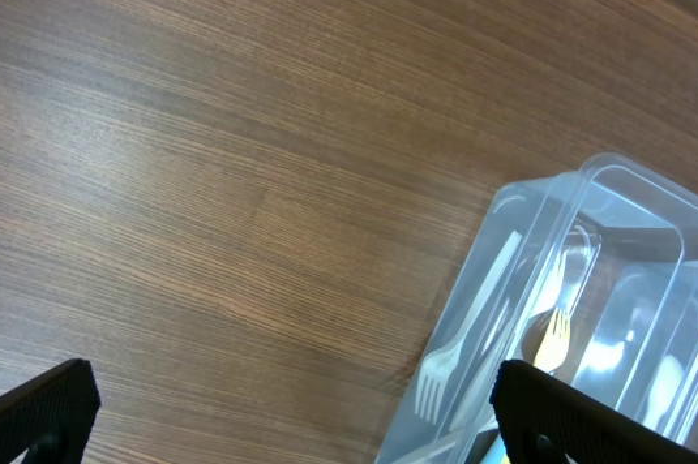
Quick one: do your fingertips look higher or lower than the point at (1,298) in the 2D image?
lower
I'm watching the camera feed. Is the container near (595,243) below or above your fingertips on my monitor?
above
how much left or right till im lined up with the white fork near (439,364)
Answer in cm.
right: 11.4 centimeters
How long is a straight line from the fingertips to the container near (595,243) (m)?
about 0.365 meters
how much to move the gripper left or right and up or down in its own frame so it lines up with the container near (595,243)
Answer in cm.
right: 25.2 centimeters, down: 9.5 centimeters
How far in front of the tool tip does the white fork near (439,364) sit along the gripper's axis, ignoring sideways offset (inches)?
about 7.6 inches
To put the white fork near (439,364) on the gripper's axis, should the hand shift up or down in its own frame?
down
